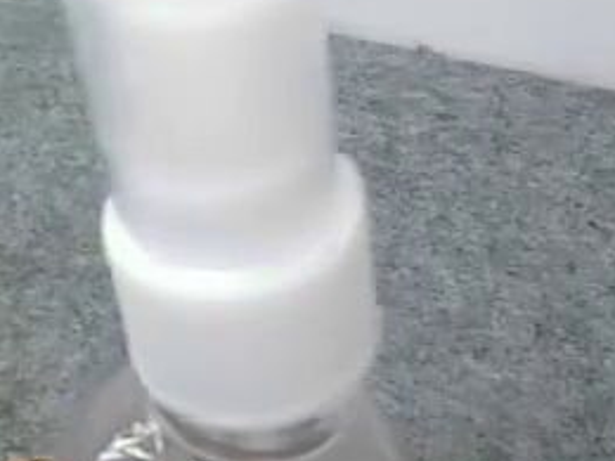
Estimate the camera's range to the spot at (476, 301).
33.6 cm
how far is the spot at (452, 53) from the spot at (476, 135) in real life
5.3 cm
Depth estimate for the spot at (55, 289), please.
32.6 cm
In three-dimensional space, how far apart are the spot at (531, 112) and the spot at (55, 289)?
18.4 cm
